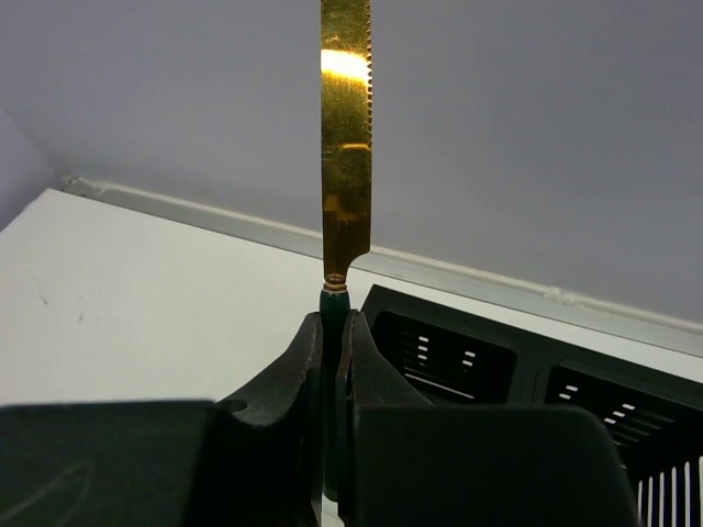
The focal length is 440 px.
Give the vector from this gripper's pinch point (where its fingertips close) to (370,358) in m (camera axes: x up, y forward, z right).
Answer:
(-0.002, -0.047, 0.009)

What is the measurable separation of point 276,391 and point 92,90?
17.33 inches

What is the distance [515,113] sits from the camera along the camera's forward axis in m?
0.281

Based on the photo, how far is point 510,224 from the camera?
0.359 meters

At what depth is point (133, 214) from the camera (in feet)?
1.658

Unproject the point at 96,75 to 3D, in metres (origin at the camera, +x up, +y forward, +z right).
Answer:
(0.173, 0.387, -0.232)

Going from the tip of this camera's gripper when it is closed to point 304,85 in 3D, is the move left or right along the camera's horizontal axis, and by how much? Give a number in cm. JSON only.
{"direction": "left", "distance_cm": 3.1}

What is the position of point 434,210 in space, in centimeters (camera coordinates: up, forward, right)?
(4.9, 37.8, 7.0)

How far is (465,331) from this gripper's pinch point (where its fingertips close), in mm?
103

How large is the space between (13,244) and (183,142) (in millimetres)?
251

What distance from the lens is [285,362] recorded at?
0.328 feet

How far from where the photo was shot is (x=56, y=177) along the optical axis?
0.564 m

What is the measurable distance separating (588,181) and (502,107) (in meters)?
0.082

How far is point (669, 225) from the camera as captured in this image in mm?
303

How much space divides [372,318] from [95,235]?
0.399 metres

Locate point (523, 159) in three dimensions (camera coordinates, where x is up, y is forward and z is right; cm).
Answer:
(7.6, 30.6, 12.0)

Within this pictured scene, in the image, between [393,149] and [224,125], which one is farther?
[224,125]

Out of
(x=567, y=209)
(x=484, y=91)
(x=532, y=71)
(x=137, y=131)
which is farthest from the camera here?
(x=137, y=131)

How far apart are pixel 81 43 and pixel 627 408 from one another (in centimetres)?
46.9

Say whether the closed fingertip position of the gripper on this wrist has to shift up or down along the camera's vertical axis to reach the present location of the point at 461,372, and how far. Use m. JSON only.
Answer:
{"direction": "down", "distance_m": 0.044}

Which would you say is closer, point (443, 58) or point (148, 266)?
point (443, 58)

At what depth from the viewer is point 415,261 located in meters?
0.432

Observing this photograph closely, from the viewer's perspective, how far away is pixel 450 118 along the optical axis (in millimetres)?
302

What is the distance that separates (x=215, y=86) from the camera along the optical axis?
0.352 meters

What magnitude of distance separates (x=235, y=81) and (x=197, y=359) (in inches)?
9.30

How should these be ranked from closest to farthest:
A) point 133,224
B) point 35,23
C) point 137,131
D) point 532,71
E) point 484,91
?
point 532,71
point 484,91
point 35,23
point 137,131
point 133,224
